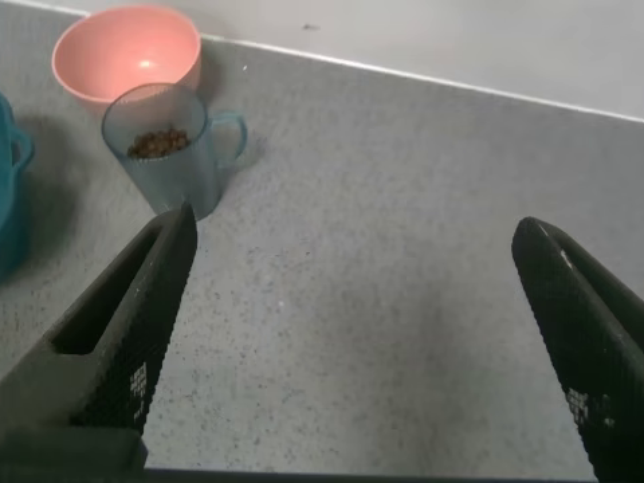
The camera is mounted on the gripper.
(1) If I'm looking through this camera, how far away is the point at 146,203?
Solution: Approximately 44.0 centimetres.
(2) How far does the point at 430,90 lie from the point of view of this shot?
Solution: Approximately 53.6 centimetres.
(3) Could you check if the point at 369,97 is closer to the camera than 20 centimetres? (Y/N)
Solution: N.
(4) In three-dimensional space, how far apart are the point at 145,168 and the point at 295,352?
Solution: Approximately 19.3 centimetres.
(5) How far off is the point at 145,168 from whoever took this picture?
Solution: Approximately 34.0 centimetres.
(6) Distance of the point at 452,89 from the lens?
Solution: Approximately 54.0 centimetres.
